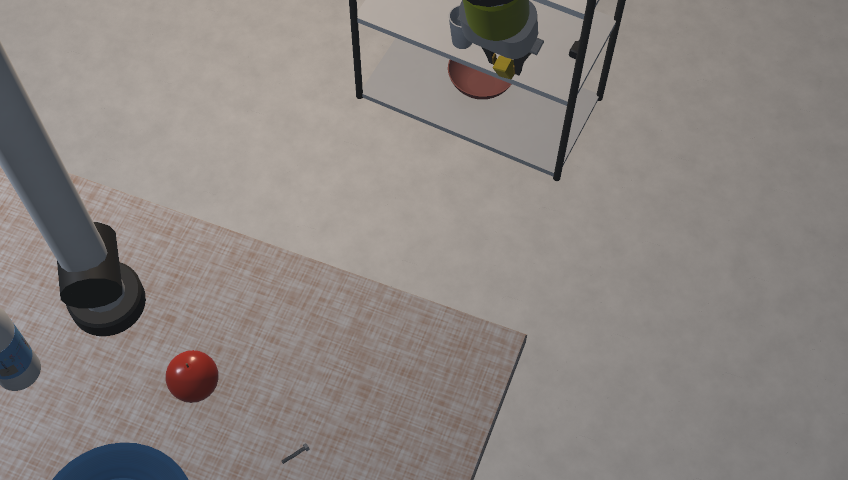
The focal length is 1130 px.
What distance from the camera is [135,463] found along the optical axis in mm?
1452

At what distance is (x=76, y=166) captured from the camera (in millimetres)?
2726

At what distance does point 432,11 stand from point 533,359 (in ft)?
2.69

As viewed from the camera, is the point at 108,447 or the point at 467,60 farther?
the point at 467,60

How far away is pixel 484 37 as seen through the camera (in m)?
1.18

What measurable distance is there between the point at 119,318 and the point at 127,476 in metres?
0.21

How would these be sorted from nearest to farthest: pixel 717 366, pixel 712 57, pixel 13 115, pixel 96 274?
pixel 13 115 → pixel 96 274 → pixel 717 366 → pixel 712 57

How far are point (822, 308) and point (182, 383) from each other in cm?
162.9

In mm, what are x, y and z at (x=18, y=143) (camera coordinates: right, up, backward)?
(-426, 101, -1188)

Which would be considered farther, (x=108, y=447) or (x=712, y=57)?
(x=712, y=57)

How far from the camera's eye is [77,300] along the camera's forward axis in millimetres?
1465

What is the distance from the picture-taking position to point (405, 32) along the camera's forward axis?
8.372ft

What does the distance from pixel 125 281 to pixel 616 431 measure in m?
1.23

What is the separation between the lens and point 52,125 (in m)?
2.79

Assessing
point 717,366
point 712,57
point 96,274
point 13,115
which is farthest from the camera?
point 712,57

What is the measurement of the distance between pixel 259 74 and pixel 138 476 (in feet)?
5.22

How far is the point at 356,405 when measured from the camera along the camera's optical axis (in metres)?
1.50

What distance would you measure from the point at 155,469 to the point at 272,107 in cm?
150.5

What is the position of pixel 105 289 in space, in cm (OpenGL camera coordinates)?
(-41.0, -6.4, -145.8)

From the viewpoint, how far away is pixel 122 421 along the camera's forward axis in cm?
149.1

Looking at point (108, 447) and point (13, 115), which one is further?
point (108, 447)

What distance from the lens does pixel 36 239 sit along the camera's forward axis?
1.63 metres

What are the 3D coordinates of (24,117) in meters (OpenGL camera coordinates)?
(-0.414, 0.127, -1.171)
